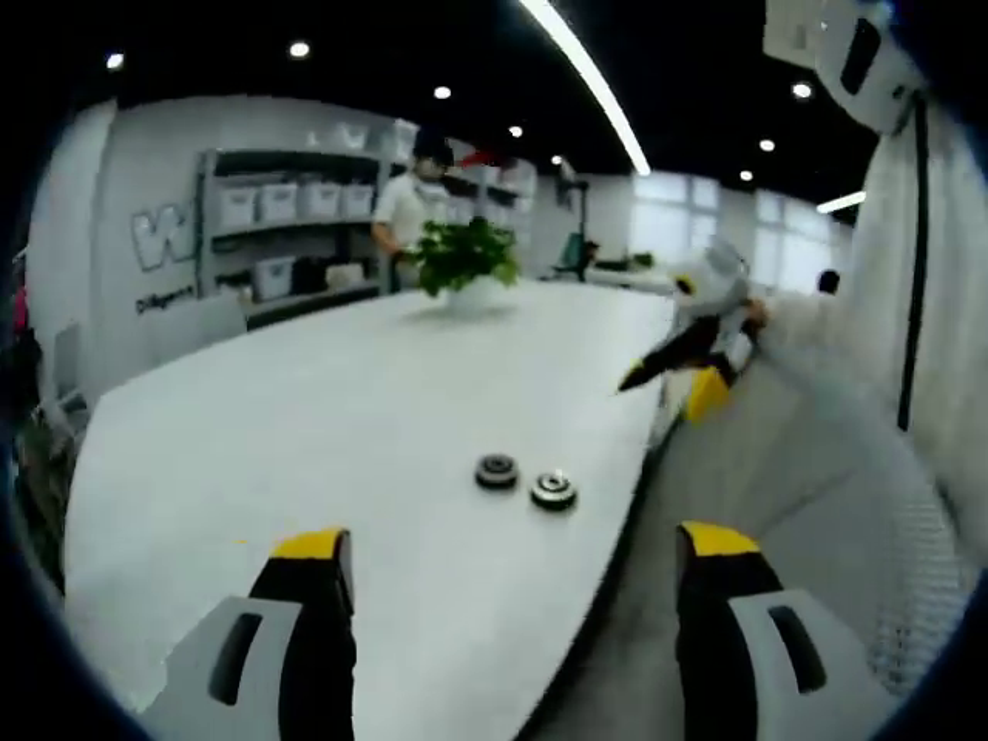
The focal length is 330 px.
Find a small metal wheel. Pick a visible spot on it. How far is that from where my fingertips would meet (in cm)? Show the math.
Where the fingertips would meet: pixel (514, 532), depth ≈ 11.6 cm
Small metal wheel: pixel (496, 470), depth ≈ 32.2 cm
Forward = object depth − fingertip depth = 32.2 − 11.6 = 20.6 cm
Right of the fingertips ≈ -1.3 cm
Down from the fingertips ≈ 3.3 cm
Total distance = √(forward² + right² + down²) = √(20.6² + (-1.3)² + 3.3²) = 20.9 cm
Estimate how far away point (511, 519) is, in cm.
27.7
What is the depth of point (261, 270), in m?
1.614
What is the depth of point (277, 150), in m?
1.330
